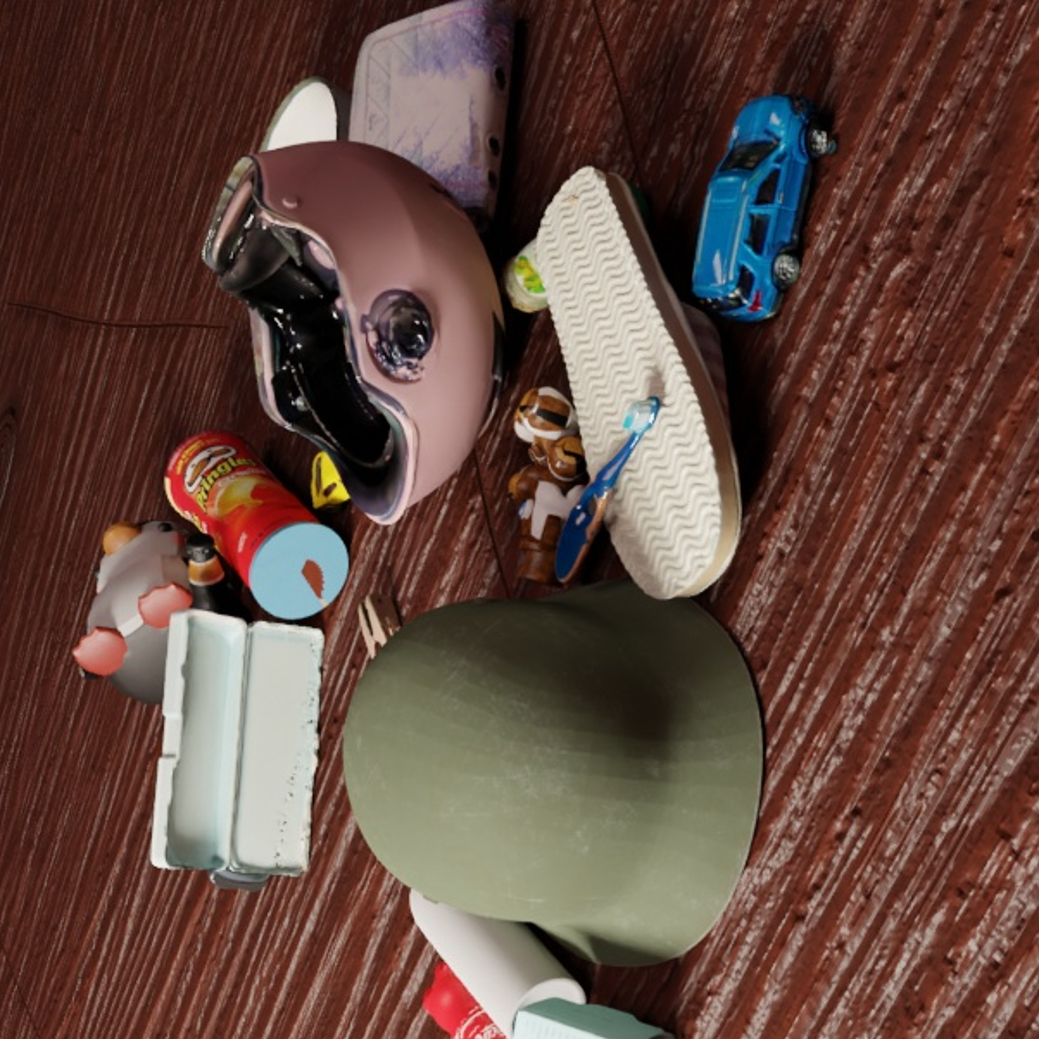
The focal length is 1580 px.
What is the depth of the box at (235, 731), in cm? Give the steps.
Opposite edges: (249, 622), (230, 879)
Real size across the line of sight ≈ 20.0 cm
Size in pixels = sqrt((249 - 230)^2 + (879 - 622)^2) = 258 px
Depth = focal length * real size / size in pixels = 1580 * 20.0 / 258 = 122.5 cm
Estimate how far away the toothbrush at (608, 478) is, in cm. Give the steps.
Opposite edges: (653, 396), (556, 577)
Real size across the line of sight ≈ 11.4 cm
Size in pixels = sqrt((653 - 556)^2 + (577 - 396)^2) = 205 px
Depth = focal length * real size / size in pixels = 1580 * 11.4 / 205 = 87.9 cm
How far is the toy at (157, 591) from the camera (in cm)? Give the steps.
Opposite edges: (177, 528), (119, 692)
Real size across the line of sight ≈ 15.9 cm
Size in pixels = sqrt((177 - 119)^2 + (692 - 528)^2) = 174 px
Depth = focal length * real size / size in pixels = 1580 * 15.9 / 174 = 144.4 cm
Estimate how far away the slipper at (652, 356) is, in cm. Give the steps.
Opposite edges: (584, 167), (698, 595)
Real size across the line of sight ≈ 25.1 cm
Size in pixels = sqrt((698 - 584)^2 + (595 - 167)^2) = 443 px
Depth = focal length * real size / size in pixels = 1580 * 25.1 / 443 = 89.5 cm
